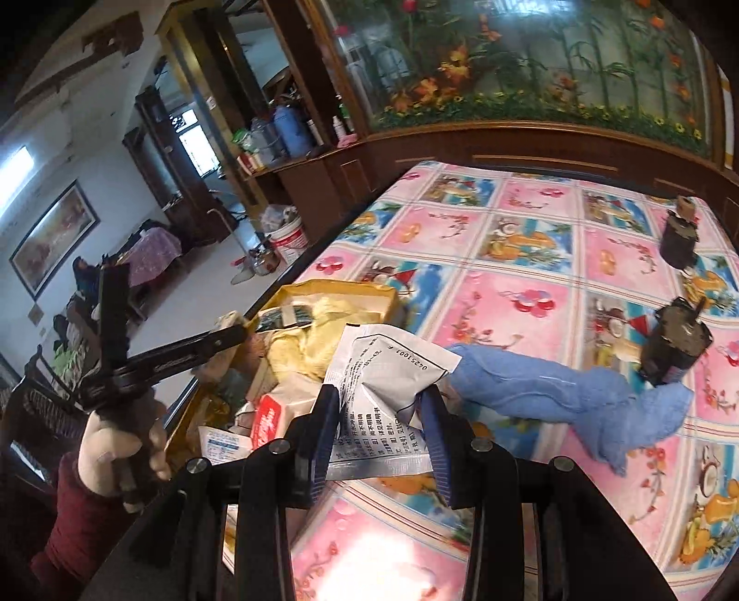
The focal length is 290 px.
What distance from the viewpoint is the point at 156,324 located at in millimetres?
2448

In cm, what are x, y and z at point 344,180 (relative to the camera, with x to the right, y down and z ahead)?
(-18.1, -77.0, 146.0)

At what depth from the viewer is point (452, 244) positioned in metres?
0.39

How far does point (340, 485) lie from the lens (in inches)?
8.42

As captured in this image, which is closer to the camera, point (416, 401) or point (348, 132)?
point (416, 401)

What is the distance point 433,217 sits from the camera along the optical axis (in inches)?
18.00

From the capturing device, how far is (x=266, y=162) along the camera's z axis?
158.7cm

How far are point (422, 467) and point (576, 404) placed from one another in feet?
0.48

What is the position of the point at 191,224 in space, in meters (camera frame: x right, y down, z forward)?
(-2.636, -1.335, 3.269)

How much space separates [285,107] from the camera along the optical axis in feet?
4.28

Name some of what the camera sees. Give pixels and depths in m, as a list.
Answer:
- table (531,287): 0.293 m
- yellow box (341,289): 0.331 m
- blue towel (568,393): 0.178 m

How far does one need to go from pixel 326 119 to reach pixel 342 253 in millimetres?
1353

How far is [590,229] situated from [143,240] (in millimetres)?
3920

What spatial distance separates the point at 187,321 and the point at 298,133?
6.148ft

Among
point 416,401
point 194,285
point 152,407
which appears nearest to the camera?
point 416,401

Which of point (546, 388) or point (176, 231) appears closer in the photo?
point (546, 388)

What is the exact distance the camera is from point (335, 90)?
124.3 cm

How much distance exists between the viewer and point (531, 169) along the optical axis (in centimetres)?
48.1
